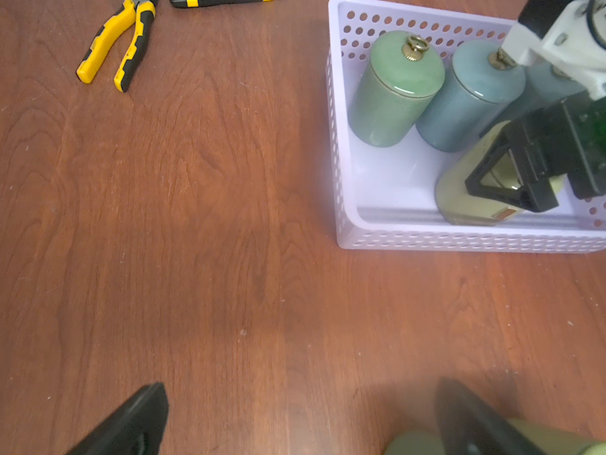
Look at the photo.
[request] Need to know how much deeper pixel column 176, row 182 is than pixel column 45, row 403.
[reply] 7.5 cm farther.
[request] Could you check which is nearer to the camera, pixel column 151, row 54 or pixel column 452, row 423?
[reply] Going with pixel column 452, row 423.
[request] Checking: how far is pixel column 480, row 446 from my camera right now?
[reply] I'd estimate 7.2 cm.
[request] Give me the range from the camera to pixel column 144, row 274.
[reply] Approximately 27.0 cm.
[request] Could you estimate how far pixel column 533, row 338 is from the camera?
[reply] Roughly 30.8 cm from the viewpoint.
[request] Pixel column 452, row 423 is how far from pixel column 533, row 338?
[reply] approx 30.6 cm
